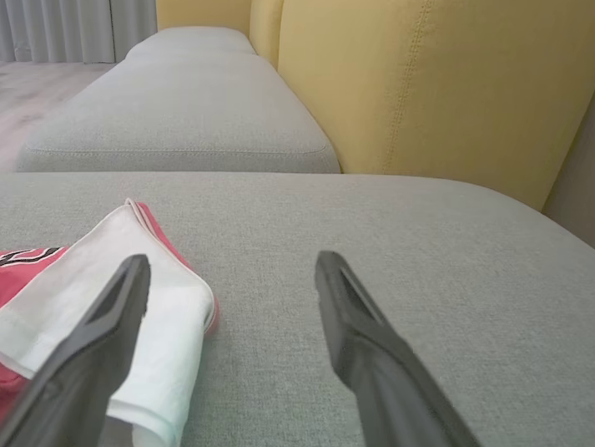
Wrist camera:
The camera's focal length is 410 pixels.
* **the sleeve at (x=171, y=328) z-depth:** 8 inches
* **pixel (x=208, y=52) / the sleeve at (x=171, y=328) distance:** 57 inches
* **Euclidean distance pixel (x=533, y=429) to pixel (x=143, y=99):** 31 inches
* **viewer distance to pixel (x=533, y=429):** 9 inches
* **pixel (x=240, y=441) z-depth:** 8 inches
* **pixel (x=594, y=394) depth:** 10 inches
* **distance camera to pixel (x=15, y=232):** 12 inches
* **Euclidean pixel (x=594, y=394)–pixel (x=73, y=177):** 18 inches
